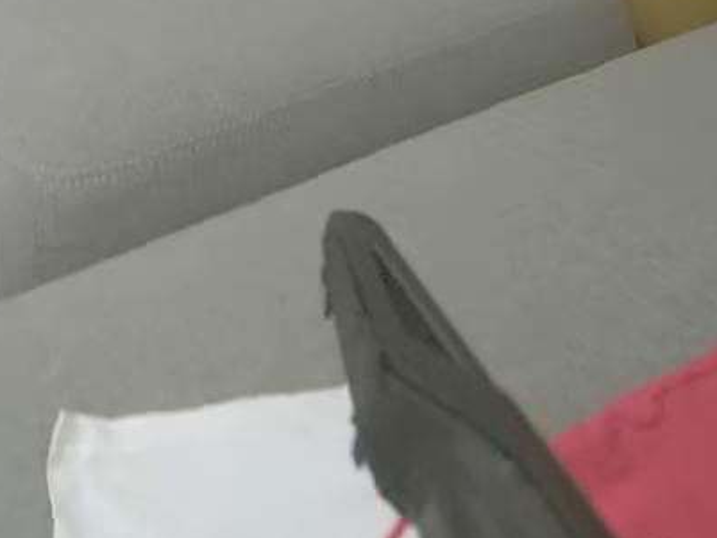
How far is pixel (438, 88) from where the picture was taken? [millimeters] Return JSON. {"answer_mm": 643}
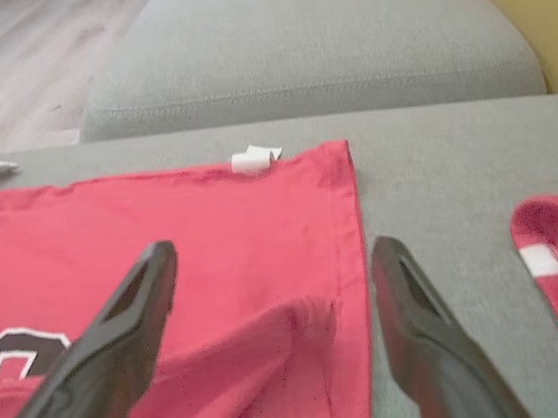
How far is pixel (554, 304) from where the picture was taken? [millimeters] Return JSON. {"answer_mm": 213}
